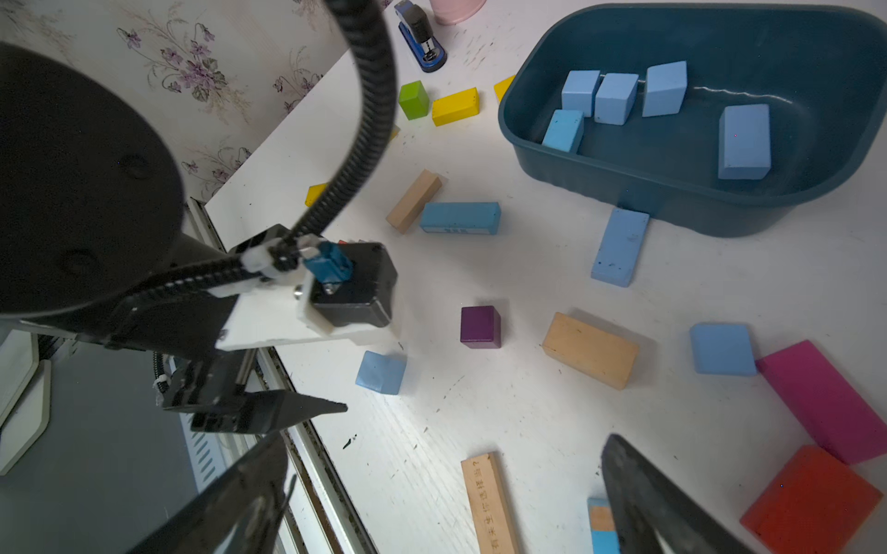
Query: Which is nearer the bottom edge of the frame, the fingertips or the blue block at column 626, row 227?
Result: the fingertips
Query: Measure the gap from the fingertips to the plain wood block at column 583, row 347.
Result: 16.9 cm
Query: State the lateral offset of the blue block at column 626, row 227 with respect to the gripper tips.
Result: 15.2 cm right
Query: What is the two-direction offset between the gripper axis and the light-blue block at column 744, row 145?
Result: 24.2 cm right, 6.3 cm up
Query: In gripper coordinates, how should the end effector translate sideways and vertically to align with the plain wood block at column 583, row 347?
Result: 10.1 cm right, 5.9 cm down
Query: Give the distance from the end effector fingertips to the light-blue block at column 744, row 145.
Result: 32.6 cm
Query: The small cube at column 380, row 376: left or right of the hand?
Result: left
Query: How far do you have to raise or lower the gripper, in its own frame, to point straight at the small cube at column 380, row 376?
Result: 11.4 cm down
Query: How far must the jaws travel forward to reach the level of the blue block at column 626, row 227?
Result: 19.3 cm
